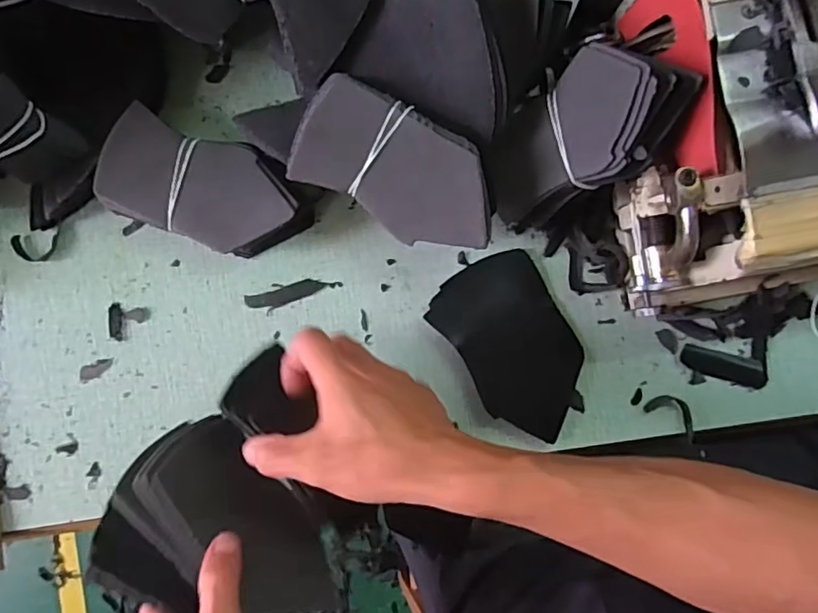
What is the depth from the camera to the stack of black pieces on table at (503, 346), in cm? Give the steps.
Opposite edges: (449, 277), (557, 438)
Actual size across the view ≈ 15.6 cm
Size in the image = √((557 − 449)² + (438 − 277)²) = 194 px
Focal length ≈ 570 px
Depth = focal length × actual size ÷ size in the image = 570 × 15.6 ÷ 194 = 45.8 cm
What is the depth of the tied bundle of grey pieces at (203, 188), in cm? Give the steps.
Opposite edges: (103, 145), (310, 225)
Actual size across the view ≈ 17.2 cm
Size in the image = √((310 − 103)² + (225 − 145)²) = 222 px
Depth = focal length × actual size ÷ size in the image = 570 × 17.2 ÷ 222 = 44.2 cm
